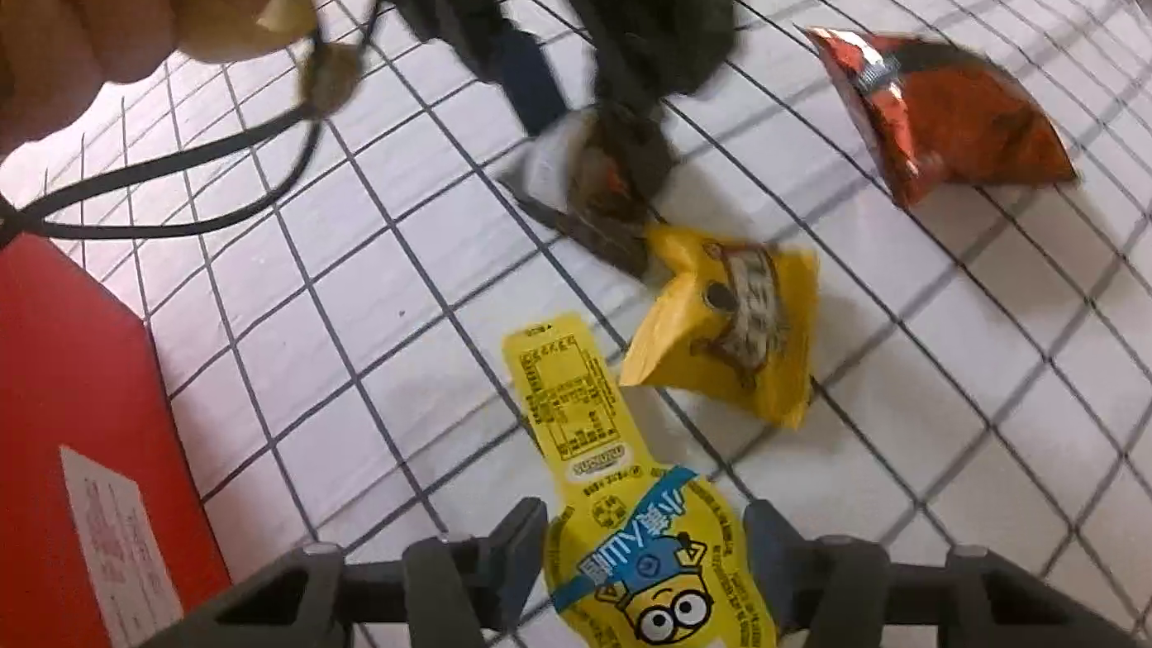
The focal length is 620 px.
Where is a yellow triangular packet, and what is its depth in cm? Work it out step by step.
Position in the image: (728, 327)
Opposite edges: (650, 308), (813, 343)
Size in pixels = sqrt((813 - 650)^2 + (343 - 308)^2) = 167 px
Physical size ≈ 4.9 cm
Depth = focal length * physical size / size in pixels = 620 * 4.9 / 167 = 18.2 cm
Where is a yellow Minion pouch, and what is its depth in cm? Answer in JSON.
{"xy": [660, 575], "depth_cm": 12.9}
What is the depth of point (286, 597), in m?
0.074
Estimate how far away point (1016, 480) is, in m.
0.172
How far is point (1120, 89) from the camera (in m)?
0.248
